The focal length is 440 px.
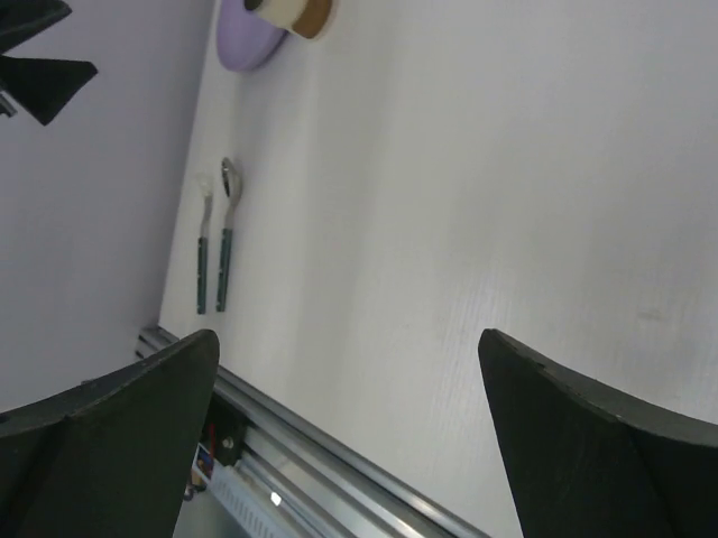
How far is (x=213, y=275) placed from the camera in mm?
608

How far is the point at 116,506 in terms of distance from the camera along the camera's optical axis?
0.084 m

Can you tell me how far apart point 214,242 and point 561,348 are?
1.571 feet

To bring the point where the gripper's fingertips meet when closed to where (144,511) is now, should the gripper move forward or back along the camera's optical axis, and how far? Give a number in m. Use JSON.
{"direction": "back", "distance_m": 0.053}

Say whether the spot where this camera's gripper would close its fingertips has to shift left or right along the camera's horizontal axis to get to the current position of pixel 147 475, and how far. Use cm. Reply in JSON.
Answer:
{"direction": "left", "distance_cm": 4.4}

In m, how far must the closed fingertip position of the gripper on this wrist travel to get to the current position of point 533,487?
0.071

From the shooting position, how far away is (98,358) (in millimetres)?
788

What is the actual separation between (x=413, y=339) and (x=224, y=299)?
0.309 meters

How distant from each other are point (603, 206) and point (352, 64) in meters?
0.285

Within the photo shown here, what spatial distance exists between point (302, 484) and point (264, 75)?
1.577 feet

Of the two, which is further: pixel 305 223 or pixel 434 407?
pixel 305 223

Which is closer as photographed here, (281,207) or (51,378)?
(281,207)

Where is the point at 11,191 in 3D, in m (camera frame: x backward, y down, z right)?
(-0.660, -0.124, -0.527)

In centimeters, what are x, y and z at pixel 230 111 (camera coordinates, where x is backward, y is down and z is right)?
(-60.9, -22.5, -17.9)

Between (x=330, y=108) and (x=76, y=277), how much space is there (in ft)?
1.848

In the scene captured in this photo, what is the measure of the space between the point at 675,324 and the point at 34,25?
20.81 inches

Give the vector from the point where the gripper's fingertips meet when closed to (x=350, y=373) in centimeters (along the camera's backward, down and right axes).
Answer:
(-25.1, 7.2, -0.4)

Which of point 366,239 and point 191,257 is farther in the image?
point 191,257

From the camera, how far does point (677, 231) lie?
0.774ft

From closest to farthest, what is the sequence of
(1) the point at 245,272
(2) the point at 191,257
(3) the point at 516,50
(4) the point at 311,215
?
(3) the point at 516,50
(4) the point at 311,215
(1) the point at 245,272
(2) the point at 191,257

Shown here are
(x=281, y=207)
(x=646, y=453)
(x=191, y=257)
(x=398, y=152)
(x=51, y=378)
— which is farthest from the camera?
(x=51, y=378)

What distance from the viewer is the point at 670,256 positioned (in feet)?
0.778

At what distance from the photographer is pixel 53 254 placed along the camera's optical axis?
2.334 ft

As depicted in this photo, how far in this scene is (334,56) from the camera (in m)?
0.456

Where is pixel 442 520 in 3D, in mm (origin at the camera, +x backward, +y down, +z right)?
(-322, 183, 62)

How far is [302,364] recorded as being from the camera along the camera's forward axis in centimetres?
44.9

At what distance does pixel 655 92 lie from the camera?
0.816ft
